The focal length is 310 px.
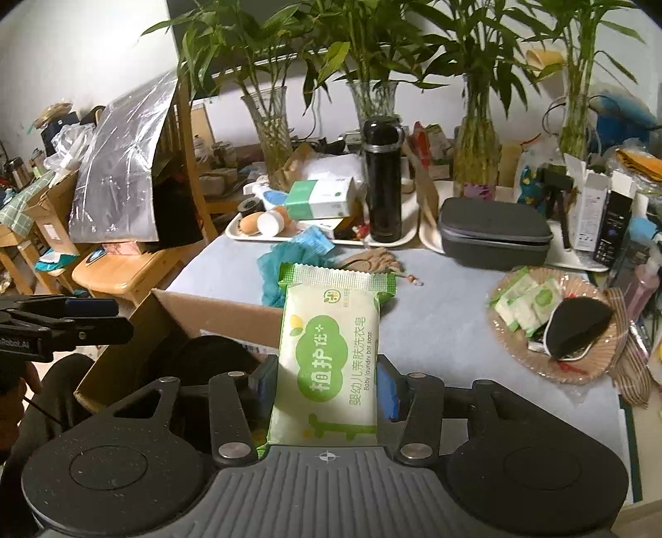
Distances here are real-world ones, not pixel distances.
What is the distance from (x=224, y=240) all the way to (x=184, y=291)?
16.8 cm

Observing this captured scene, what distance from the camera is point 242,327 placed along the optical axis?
0.310 m

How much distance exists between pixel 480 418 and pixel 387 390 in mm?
47

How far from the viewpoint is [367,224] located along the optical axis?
63.8 cm

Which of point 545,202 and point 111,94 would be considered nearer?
point 545,202

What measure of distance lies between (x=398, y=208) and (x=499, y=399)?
52.2cm

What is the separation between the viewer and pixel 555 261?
1.580 ft

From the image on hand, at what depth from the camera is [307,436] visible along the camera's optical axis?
11.8 centimetres

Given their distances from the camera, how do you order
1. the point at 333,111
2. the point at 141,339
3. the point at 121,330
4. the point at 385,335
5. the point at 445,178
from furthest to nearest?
the point at 333,111, the point at 445,178, the point at 385,335, the point at 141,339, the point at 121,330

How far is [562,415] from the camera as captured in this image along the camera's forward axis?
293 millimetres

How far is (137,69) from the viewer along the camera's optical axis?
41.00 inches

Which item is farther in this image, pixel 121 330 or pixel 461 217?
pixel 461 217

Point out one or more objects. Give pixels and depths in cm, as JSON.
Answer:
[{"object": "wicker plate", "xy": [588, 366], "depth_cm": 31.2}, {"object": "box", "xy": [215, 315], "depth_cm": 31.4}, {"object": "grey case", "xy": [492, 236], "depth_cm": 44.6}, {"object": "wooden chair", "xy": [120, 269], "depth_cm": 74.6}, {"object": "black flask", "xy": [383, 178], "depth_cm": 51.3}]

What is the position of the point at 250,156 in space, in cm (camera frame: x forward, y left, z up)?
(123.8, 33.7, 57.0)

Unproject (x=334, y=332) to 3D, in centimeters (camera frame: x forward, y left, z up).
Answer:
(13.9, -0.3, -2.0)

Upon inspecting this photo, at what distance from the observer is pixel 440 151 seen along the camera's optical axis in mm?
865

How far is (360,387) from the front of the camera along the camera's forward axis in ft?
0.420

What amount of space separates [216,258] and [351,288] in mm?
567
